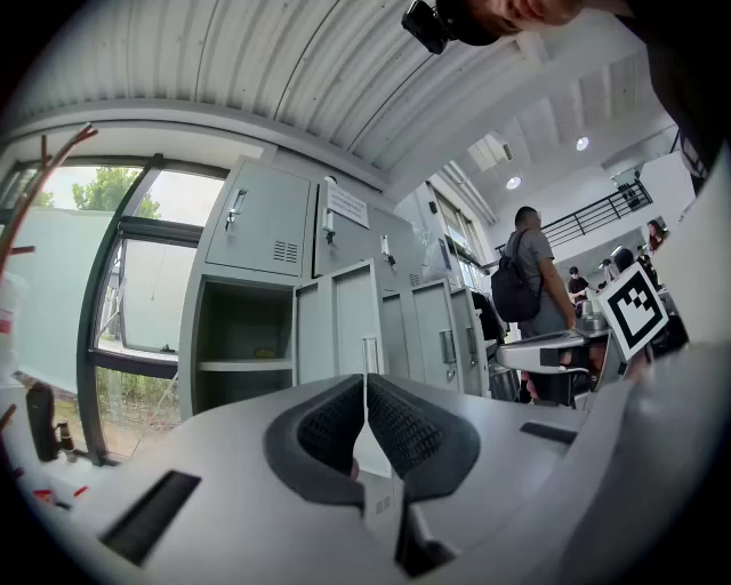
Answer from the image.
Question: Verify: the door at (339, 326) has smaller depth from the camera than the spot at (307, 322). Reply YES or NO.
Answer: YES

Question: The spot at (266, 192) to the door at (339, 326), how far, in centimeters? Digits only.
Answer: 53.6

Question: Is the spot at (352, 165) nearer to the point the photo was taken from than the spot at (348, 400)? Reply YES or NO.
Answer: NO

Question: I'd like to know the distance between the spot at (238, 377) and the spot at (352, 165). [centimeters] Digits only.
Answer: 186.5

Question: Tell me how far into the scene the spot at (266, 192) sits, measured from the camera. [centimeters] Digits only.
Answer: 51.3

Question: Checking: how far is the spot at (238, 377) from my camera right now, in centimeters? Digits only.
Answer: 54.7

